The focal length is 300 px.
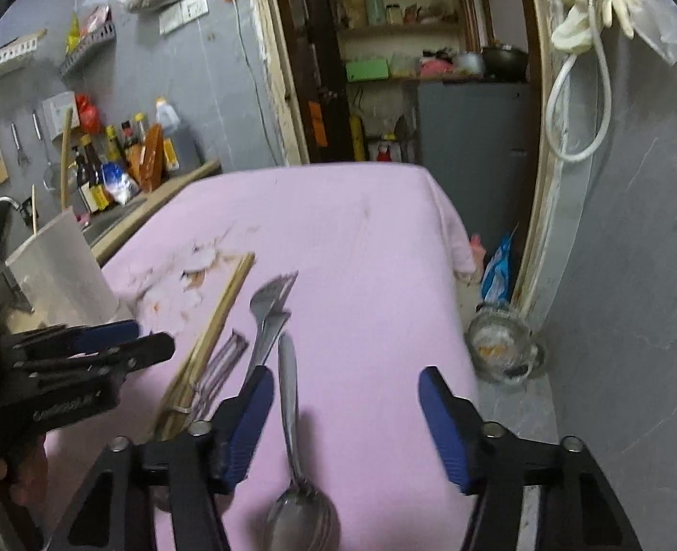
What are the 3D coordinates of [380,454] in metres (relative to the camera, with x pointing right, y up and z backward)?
(0.020, -0.085, -0.121)

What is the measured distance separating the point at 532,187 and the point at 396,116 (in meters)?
1.25

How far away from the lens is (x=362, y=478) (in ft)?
0.37

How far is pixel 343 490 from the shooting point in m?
0.11

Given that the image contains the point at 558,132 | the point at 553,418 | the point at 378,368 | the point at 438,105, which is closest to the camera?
the point at 378,368

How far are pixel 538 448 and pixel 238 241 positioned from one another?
1.067ft

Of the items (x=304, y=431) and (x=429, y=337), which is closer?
(x=304, y=431)

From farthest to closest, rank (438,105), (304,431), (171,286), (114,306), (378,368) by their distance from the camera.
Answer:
(438,105) > (171,286) > (114,306) > (378,368) > (304,431)

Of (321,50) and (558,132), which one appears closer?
(558,132)

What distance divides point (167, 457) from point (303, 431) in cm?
8.8

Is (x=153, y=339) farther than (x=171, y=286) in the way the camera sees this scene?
No

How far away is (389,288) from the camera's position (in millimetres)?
209

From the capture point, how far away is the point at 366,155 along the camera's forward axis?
174.9 centimetres

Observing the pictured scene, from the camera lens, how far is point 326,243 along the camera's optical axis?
279 mm

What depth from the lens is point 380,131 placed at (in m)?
1.78

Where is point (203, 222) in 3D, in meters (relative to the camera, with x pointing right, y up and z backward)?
(-0.192, 0.078, -0.386)

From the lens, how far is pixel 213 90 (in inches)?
25.33

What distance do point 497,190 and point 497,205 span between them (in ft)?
0.21

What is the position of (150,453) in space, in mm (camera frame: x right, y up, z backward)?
(-55, -50, -60)

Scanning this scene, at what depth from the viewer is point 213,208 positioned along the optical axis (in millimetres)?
418

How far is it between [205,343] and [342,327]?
0.10 meters

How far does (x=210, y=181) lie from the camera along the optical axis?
20.96 inches

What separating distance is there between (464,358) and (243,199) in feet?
1.22
